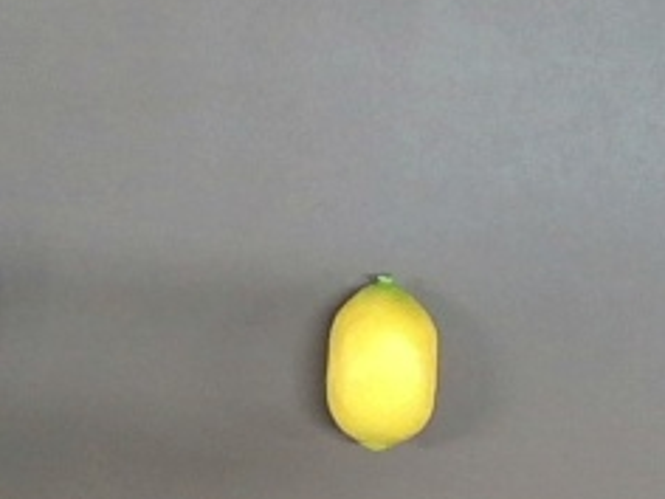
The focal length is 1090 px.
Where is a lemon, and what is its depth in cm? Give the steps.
Position in the image: (384, 365)
Opposite edges: (383, 277), (383, 449)
Apparent size = 449 - 277 = 172 px
True size ~ 9.1 cm
Depth = focal length * true size / apparent size = 1090 * 9.1 / 172 = 57.7 cm
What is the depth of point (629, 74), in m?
0.604
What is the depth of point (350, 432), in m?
0.586
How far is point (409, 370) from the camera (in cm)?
56.4
